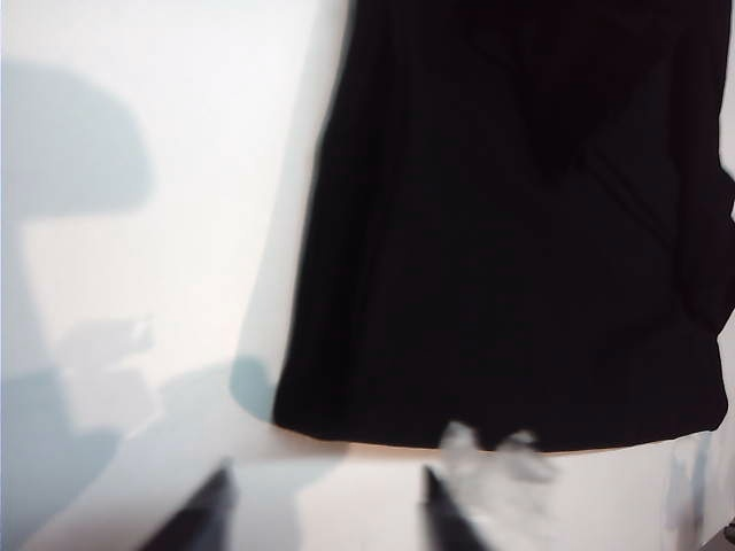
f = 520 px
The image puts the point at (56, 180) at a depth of 0.10 metres.
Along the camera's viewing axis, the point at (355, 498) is 0.17 metres out.
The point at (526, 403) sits 0.24 metres from the camera.
